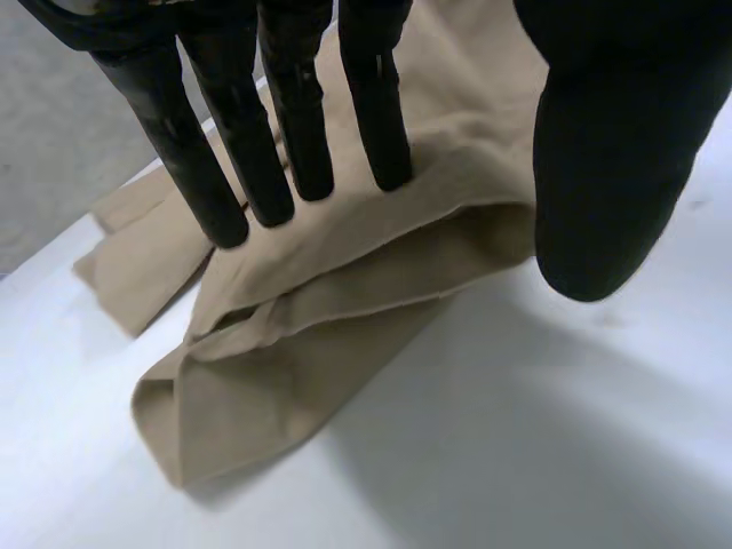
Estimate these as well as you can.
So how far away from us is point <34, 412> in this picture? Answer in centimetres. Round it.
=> Depth: 28 centimetres.
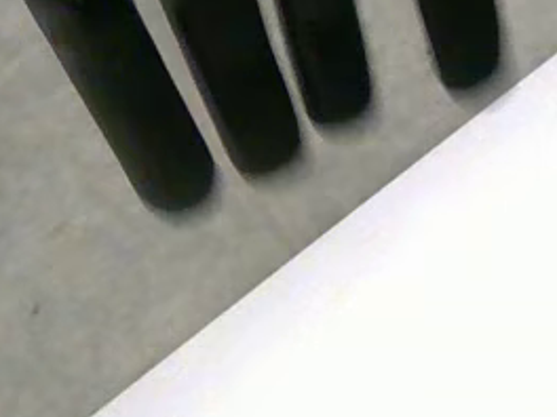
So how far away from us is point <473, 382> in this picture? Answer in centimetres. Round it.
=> Depth: 40 centimetres.
